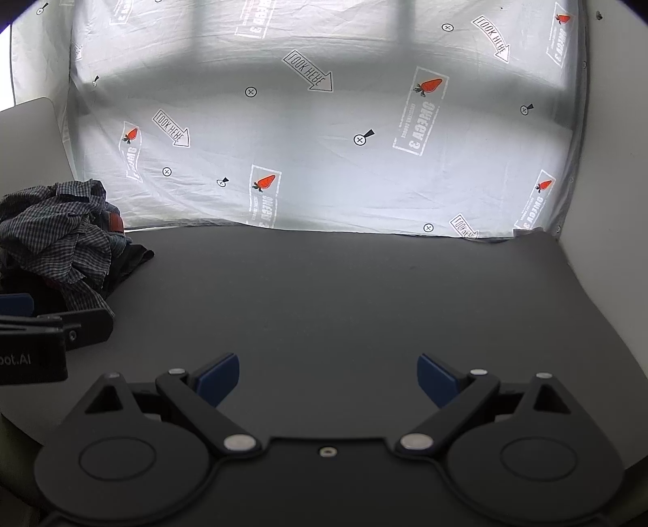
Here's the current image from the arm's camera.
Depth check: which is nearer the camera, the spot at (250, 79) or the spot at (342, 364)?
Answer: It looks like the spot at (342, 364) is nearer.
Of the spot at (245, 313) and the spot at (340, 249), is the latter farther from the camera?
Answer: yep
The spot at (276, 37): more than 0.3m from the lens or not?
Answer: yep
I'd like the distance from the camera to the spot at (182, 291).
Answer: It's about 0.602m away.
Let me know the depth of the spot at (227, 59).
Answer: It's 0.567m away.
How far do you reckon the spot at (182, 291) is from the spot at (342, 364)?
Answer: 0.385m
